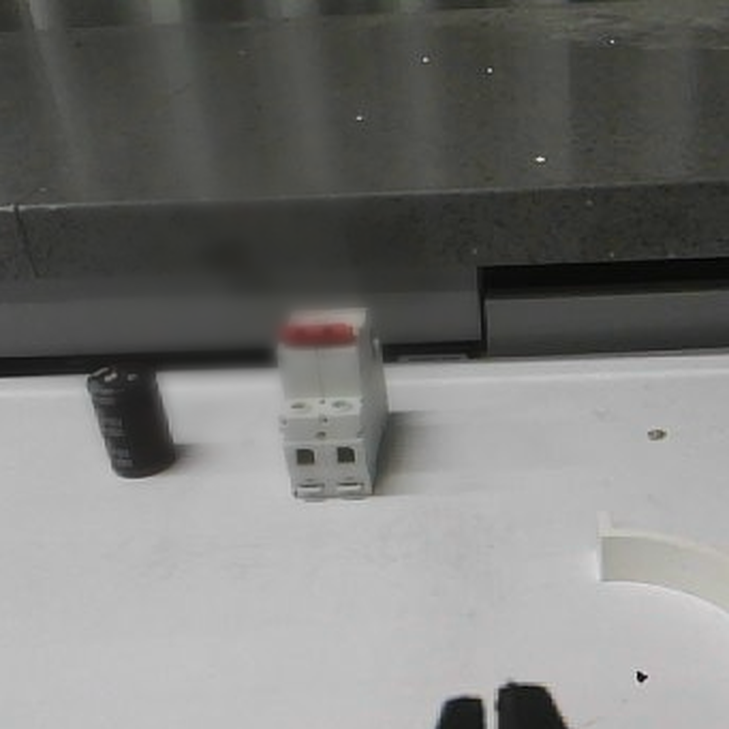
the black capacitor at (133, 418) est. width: 1 inch
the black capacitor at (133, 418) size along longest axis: 2 inches
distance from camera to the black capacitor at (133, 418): 19 inches
